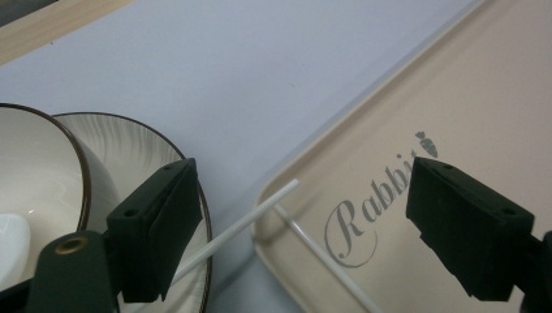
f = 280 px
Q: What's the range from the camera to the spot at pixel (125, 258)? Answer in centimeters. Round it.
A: 7 cm.
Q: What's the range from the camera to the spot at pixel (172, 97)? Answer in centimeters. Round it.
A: 21 cm.
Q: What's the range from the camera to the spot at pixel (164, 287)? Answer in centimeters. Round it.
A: 7 cm.
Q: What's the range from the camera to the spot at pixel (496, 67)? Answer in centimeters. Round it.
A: 21 cm.
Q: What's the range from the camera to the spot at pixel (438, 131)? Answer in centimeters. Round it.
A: 18 cm.
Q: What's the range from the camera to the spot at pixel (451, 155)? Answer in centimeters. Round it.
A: 18 cm.
